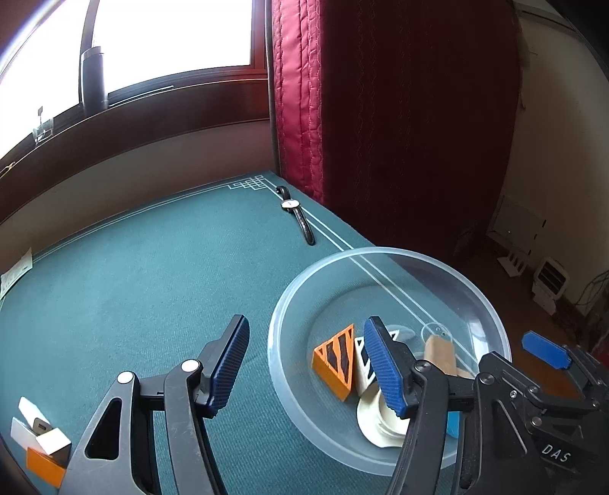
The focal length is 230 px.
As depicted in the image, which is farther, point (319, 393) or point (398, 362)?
point (319, 393)

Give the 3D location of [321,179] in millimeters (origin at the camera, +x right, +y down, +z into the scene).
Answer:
(29, -133, 386)

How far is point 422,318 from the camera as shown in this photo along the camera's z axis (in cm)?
21.9

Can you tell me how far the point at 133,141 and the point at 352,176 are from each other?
0.472m

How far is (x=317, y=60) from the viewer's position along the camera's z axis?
0.265 meters

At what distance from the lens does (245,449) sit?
0.124 meters

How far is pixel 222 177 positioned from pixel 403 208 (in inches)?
17.37

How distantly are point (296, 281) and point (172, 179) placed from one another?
43.1 cm

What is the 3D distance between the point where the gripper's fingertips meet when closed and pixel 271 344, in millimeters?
50

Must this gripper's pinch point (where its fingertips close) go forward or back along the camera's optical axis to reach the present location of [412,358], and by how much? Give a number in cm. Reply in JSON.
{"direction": "back", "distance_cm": 5.1}

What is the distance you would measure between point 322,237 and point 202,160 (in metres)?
0.361

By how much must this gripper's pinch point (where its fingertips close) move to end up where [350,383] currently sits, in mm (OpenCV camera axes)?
(32, 52, 12)

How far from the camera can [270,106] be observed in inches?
16.50

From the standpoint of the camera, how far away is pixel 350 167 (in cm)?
38.1

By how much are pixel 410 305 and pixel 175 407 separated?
0.239 m

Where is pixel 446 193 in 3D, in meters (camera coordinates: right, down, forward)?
(0.445, -0.202, 0.618)

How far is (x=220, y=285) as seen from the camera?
0.250m

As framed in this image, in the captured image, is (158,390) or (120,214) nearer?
(158,390)

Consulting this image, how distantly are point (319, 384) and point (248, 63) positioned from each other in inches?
30.57

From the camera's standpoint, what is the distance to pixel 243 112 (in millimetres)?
464

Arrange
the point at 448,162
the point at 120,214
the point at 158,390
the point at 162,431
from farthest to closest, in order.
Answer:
the point at 448,162, the point at 120,214, the point at 162,431, the point at 158,390

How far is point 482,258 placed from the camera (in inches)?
53.47

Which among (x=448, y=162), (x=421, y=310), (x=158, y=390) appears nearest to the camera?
(x=158, y=390)

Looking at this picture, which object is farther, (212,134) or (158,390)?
(212,134)

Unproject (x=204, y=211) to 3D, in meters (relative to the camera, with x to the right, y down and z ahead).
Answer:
(-0.174, -0.080, 0.376)

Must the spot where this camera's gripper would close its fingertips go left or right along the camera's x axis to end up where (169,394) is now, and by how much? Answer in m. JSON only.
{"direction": "left", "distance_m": 0.043}

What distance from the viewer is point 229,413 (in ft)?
0.478
